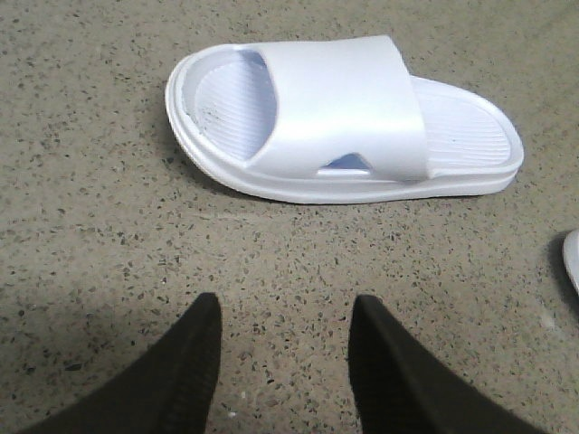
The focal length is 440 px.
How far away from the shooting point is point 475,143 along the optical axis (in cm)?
29.1

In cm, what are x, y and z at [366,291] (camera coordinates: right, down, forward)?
(4.1, 4.9, 23.6)

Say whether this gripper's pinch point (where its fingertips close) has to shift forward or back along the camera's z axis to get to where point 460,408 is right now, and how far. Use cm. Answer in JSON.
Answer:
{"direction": "back", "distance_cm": 4.7}

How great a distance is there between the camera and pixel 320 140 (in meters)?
0.214

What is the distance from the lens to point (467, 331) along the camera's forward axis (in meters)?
0.250

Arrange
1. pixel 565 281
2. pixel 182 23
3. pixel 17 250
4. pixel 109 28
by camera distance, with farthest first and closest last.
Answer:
1. pixel 565 281
2. pixel 182 23
3. pixel 109 28
4. pixel 17 250

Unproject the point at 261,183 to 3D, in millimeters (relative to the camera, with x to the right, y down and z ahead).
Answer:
(-14, -7, 219)

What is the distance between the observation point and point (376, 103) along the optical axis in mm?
227

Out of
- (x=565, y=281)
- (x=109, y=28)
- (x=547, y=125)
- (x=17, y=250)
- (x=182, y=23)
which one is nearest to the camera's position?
(x=17, y=250)

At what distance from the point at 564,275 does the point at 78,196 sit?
0.304 m

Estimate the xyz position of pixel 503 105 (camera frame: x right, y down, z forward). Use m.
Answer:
(0.180, -0.079, 0.380)

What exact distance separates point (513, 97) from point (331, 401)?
31.7 centimetres

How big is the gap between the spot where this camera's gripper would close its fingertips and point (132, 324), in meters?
0.095

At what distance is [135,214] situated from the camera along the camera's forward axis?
20.6 centimetres

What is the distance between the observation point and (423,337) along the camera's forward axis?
236 mm

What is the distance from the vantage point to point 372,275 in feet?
0.795

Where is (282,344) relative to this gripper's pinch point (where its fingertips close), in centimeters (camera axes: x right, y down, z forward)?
(-0.3, 3.3, 8.8)

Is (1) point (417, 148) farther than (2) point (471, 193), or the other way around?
(2) point (471, 193)

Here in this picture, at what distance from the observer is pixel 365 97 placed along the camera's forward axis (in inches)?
8.93

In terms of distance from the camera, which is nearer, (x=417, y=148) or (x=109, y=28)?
(x=417, y=148)

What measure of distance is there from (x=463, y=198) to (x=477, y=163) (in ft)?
0.096

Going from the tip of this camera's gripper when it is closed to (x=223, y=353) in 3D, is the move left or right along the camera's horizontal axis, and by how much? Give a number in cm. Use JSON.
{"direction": "left", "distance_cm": 2.8}

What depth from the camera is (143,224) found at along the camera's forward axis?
0.206 meters

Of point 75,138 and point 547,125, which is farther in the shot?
point 547,125

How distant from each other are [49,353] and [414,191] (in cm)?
20.1

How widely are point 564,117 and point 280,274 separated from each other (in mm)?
338

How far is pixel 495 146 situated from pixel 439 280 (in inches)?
4.06
